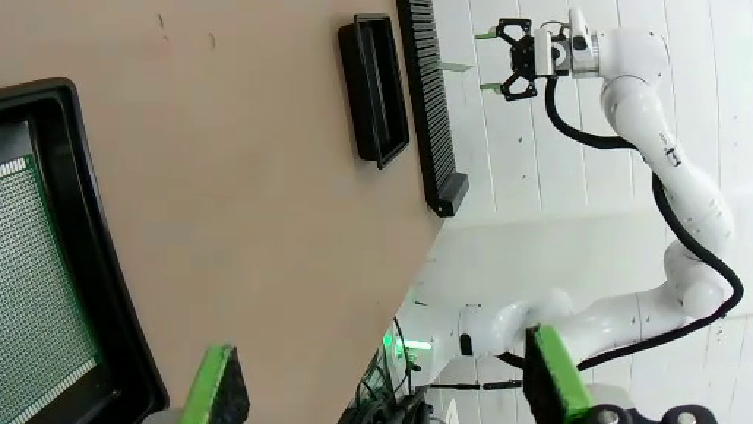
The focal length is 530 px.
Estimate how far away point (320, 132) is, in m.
0.55
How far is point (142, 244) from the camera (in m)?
0.30
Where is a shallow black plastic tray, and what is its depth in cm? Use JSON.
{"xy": [357, 44], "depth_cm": 59.5}
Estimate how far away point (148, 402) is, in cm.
25.6
